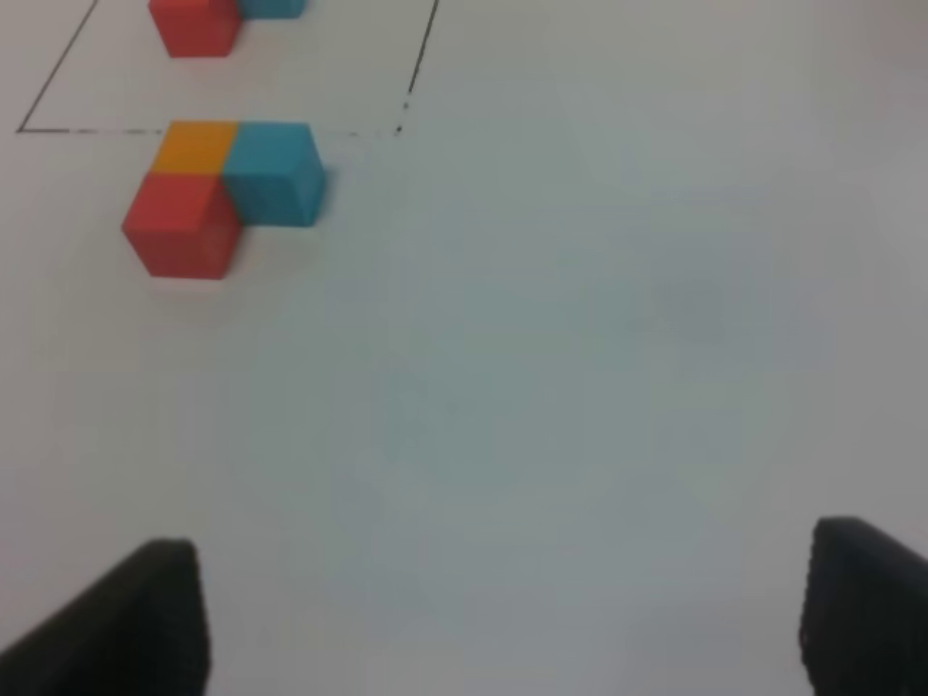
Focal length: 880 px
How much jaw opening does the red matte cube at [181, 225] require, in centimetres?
It's about 6.0 cm across.
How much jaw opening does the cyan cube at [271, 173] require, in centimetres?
It's about 5.6 cm across.
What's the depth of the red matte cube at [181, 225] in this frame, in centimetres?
I'd estimate 44.2 cm.
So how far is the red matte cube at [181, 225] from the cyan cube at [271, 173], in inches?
Straight line: 2.1 in.
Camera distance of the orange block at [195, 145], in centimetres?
Around 47.7 cm.
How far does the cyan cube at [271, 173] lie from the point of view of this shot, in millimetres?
Its depth is about 456 mm.
